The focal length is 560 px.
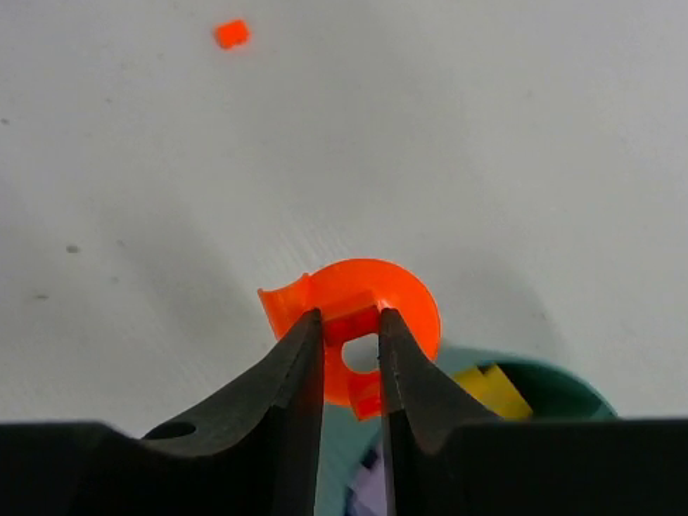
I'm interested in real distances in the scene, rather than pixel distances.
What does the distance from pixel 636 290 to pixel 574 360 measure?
69 millimetres

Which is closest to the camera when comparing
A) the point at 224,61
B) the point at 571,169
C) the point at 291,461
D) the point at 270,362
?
the point at 291,461

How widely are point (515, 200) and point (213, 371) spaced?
207 millimetres

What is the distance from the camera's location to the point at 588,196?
360mm

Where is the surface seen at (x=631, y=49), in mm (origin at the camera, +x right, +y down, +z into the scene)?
(203, -147, 378)

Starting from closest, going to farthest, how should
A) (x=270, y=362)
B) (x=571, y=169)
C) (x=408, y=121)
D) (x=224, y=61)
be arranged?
1. (x=270, y=362)
2. (x=224, y=61)
3. (x=408, y=121)
4. (x=571, y=169)

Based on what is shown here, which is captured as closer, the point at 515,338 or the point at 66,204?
the point at 66,204

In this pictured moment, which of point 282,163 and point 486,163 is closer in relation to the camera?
point 282,163

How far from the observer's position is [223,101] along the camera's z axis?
0.999 feet

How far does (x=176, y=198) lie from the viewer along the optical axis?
295 mm

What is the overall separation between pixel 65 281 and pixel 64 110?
86 millimetres

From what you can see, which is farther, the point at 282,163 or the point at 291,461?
the point at 282,163

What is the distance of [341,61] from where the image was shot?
1.060 ft

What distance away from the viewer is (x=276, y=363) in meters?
0.106

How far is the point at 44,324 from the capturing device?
0.275 meters

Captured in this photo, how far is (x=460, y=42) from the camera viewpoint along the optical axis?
344mm

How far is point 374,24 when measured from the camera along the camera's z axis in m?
0.330

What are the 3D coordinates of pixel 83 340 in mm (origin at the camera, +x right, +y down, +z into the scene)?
(-128, 41, 279)

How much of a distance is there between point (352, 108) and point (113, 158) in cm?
13.2

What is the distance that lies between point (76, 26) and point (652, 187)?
0.368 meters

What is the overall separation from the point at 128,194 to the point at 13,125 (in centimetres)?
6.2

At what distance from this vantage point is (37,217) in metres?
0.278

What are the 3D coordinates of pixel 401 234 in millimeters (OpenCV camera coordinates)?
(34, -14, 325)
